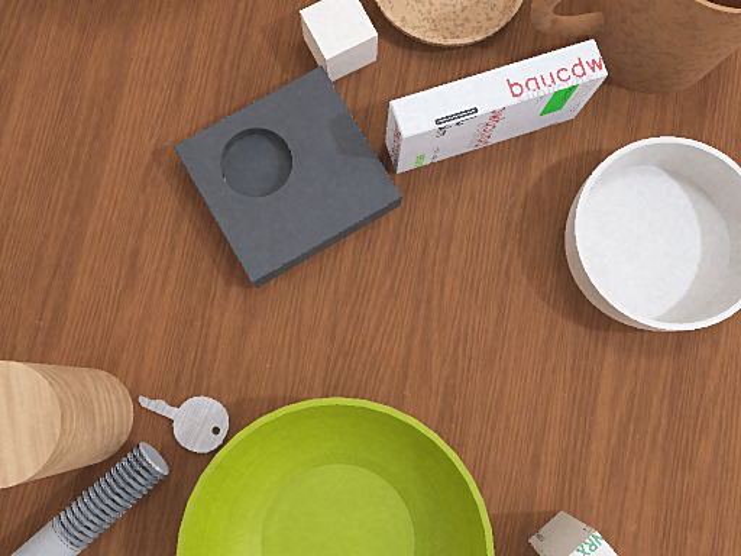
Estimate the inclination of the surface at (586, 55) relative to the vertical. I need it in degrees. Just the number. 90
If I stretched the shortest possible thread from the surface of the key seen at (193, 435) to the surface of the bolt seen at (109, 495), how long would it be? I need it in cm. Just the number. 1.0
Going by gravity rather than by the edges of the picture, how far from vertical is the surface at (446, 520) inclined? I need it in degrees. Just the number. 43
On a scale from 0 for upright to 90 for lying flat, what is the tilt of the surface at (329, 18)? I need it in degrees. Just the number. 90
